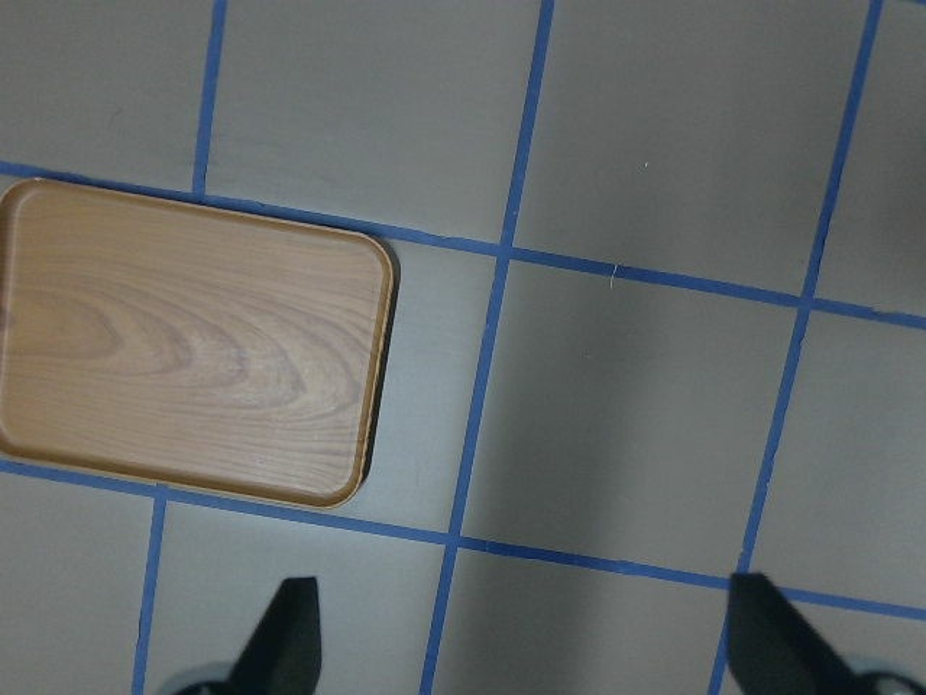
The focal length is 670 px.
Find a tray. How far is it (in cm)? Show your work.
Location: (188, 339)
Edge pixels: (160, 479), (204, 208)
Span in the image = √((204 − 160)² + (479 − 208)²) = 275 px
Real span ≈ 22.2 cm
Distance = focal length × real span / span in the image = 670 × 22.2 / 275 = 54.1 cm
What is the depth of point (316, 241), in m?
0.522
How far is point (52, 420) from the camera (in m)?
0.537
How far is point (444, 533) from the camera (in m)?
0.552
